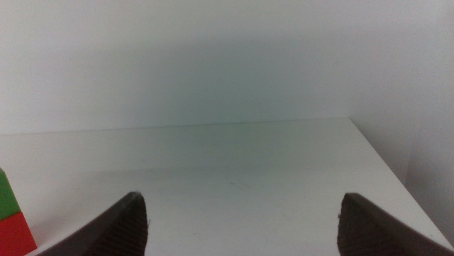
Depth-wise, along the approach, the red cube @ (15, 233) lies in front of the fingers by 0.188 m.
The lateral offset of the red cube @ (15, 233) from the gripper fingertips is 0.237 m left.
